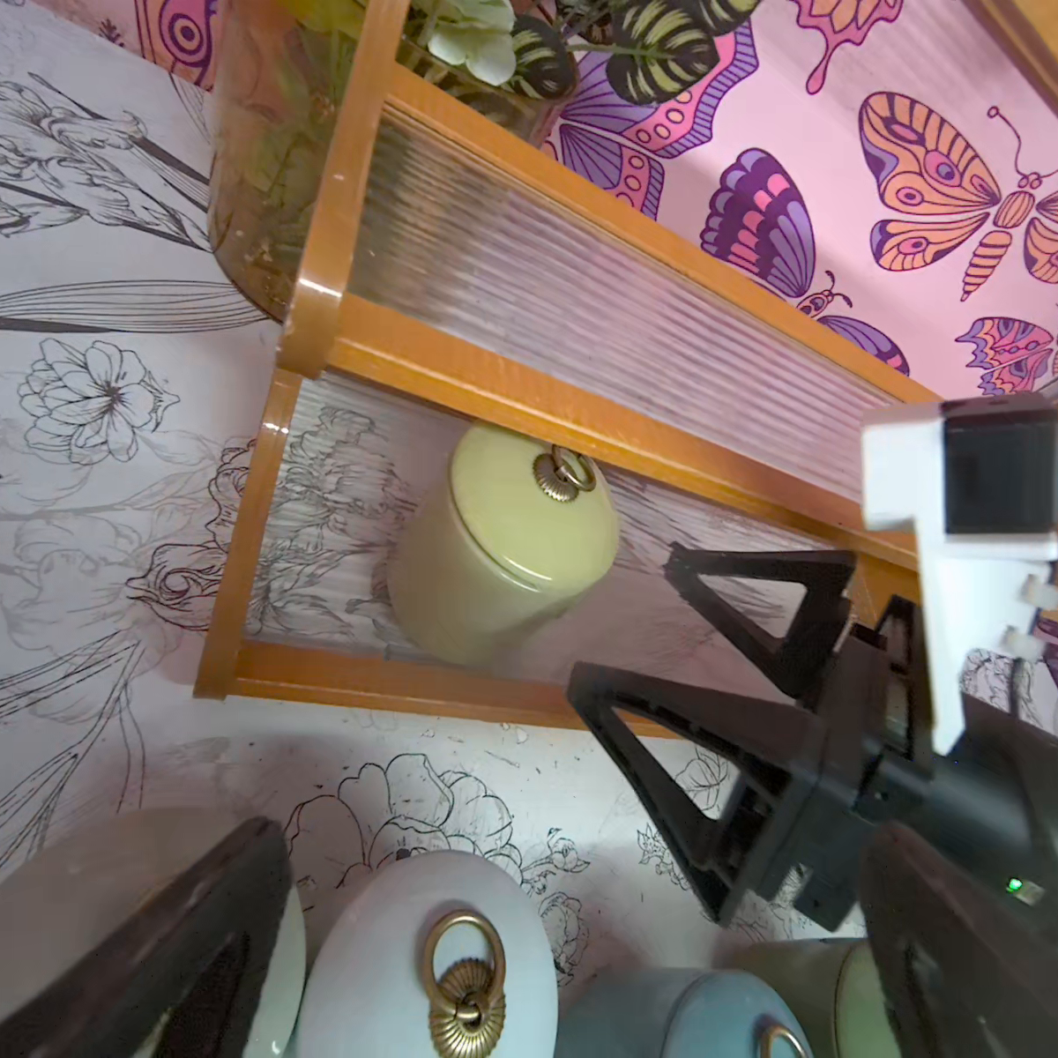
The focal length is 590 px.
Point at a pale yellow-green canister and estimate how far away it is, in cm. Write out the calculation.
Pixel: (509, 541)
Endpoints: (422, 501), (577, 599)
Size in the image = √((577 - 422)² + (599 - 501)²) = 183 px
Actual size ≈ 7.1 cm
Distance from the camera = focal length × actual size / size in the image = 590 × 7.1 / 183 = 22.9 cm
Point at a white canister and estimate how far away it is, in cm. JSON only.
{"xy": [432, 964], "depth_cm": 15.6}
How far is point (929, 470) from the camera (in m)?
0.156
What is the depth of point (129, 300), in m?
0.297
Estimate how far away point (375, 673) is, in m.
0.251
